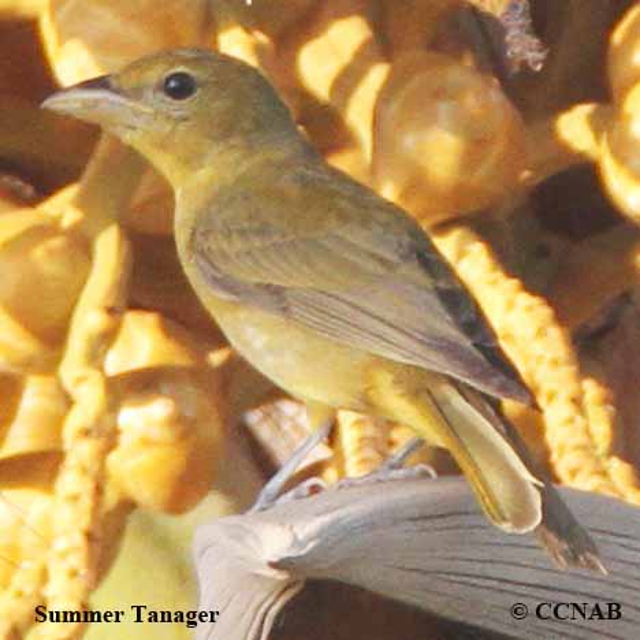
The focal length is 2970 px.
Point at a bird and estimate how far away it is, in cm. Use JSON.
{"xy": [326, 275], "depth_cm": 69.7}
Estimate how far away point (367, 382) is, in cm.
66.6
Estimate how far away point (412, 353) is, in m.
0.643
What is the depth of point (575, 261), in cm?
70.4
